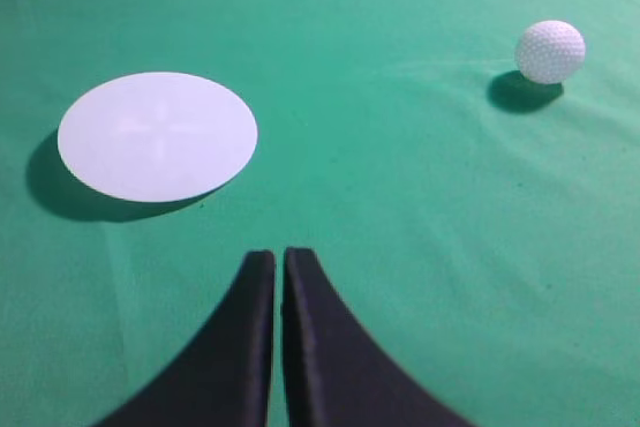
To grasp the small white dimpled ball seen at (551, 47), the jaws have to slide right.
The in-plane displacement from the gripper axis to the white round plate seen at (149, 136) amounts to 3 inches to the left and 2 inches down.
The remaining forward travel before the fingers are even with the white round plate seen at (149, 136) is 9 inches.
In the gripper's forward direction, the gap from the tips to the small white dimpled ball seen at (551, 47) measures 9 inches.
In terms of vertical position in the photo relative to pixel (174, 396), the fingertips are further up.
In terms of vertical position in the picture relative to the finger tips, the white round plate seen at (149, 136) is further up.
